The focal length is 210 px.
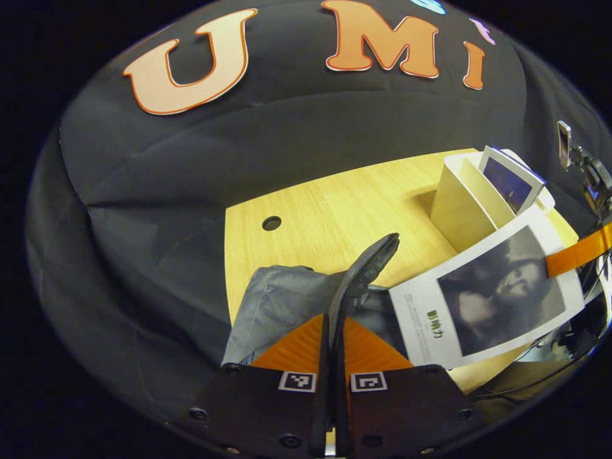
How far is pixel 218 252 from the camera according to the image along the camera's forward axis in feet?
2.427

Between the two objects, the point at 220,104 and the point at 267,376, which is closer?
the point at 267,376

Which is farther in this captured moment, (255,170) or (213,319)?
(213,319)

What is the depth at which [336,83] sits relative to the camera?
1.322 ft

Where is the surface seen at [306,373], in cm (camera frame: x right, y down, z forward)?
(-0.2, 6.9, 6.6)

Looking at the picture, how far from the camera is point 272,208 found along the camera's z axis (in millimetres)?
641

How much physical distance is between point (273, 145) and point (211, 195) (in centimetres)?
27.0

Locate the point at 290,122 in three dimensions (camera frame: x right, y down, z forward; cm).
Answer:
(-5.0, -32.9, 48.6)

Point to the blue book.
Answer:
[511, 182]

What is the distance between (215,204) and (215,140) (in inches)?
10.07

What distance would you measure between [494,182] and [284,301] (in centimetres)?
60.7

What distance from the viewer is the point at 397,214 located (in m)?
0.536

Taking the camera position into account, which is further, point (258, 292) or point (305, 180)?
point (305, 180)

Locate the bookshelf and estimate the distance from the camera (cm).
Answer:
(457, 204), 37.2 cm

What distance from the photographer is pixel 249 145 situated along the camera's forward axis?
20.18 inches

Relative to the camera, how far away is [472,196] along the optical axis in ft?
1.030

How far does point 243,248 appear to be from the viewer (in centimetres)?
55.6

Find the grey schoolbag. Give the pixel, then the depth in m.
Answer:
[278, 296], 0.359 m

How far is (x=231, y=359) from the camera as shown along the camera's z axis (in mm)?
286

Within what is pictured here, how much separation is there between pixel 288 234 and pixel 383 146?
1.567 feet
